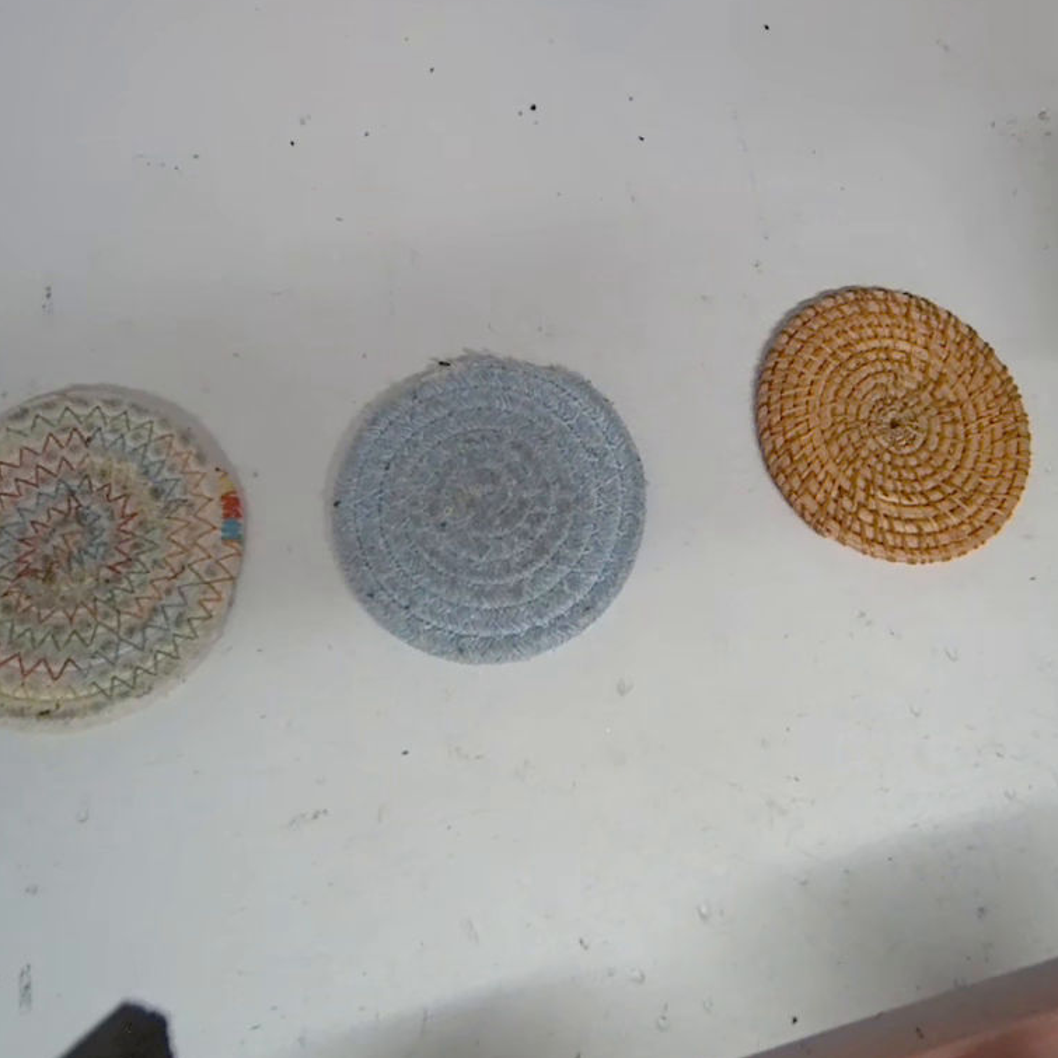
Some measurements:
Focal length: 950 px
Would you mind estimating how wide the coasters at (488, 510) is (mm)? About 109 millimeters
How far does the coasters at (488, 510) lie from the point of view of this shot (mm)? About 326 millimeters
